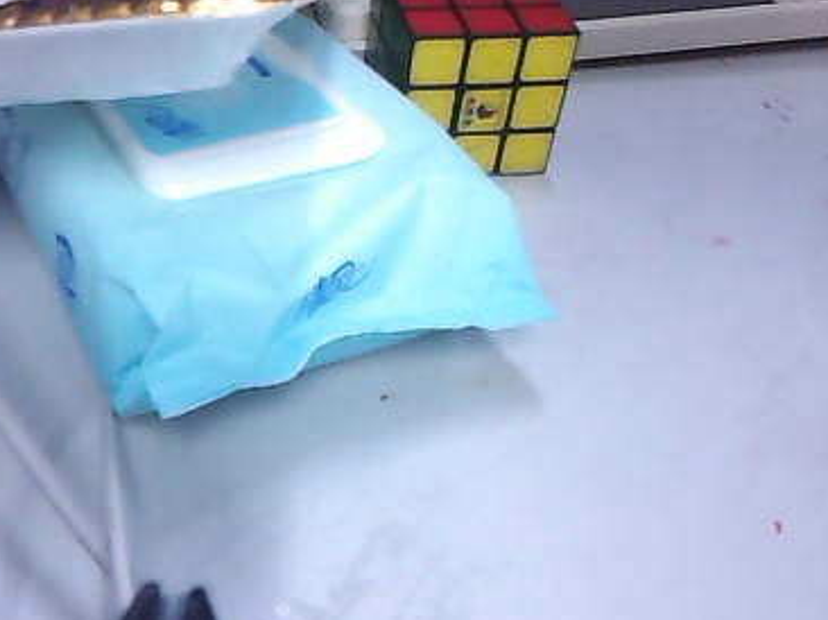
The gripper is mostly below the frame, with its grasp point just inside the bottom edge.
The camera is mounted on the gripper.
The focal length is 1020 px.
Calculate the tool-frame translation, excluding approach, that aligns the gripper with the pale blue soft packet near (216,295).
You'd move 0.005 m left and 0.059 m down.
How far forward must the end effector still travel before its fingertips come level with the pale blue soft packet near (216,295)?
About 0.131 m along the axis.
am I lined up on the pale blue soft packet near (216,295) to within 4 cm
No.
